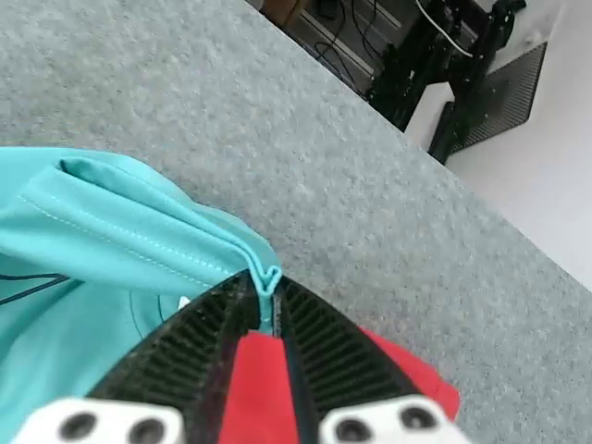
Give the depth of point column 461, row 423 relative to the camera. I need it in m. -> About 0.337 metres.
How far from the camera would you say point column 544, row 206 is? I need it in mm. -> 694 millimetres, roughly.
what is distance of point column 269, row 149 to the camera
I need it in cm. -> Looks like 32.6 centimetres.
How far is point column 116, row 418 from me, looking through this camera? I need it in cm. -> Approximately 7.3 centimetres.
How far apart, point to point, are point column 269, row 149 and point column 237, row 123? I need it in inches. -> 1.2 inches
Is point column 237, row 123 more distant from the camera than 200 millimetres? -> yes
